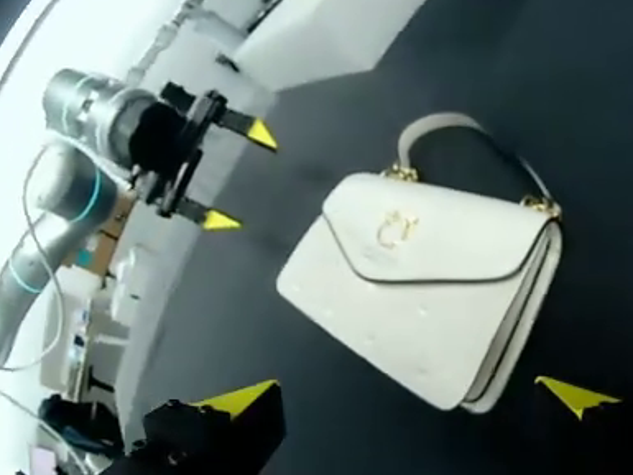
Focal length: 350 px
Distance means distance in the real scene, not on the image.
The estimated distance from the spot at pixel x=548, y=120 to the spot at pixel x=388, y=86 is 24.7 centimetres.
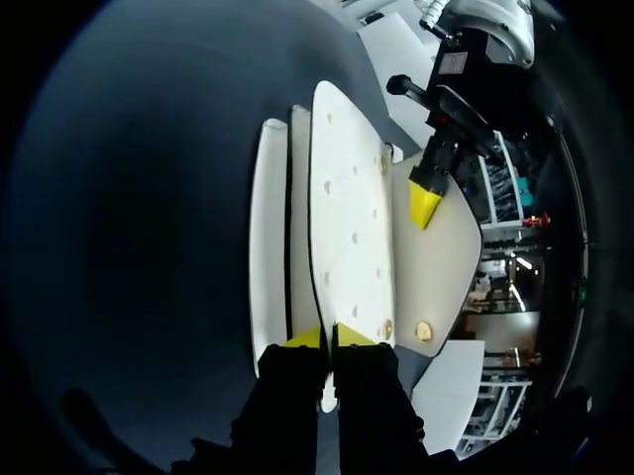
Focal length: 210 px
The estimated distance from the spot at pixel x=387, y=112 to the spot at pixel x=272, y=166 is 33.7 centimetres.
